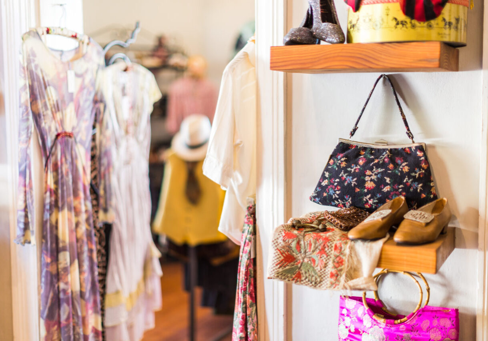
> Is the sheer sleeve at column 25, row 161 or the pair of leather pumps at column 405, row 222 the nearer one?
The pair of leather pumps is nearer the lens.
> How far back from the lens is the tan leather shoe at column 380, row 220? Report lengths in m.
1.5 m.
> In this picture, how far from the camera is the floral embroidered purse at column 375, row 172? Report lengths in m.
Approximately 1.7 m.
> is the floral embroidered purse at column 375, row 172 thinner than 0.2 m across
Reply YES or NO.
NO
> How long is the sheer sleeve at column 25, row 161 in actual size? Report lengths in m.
About 0.6 m, I think.
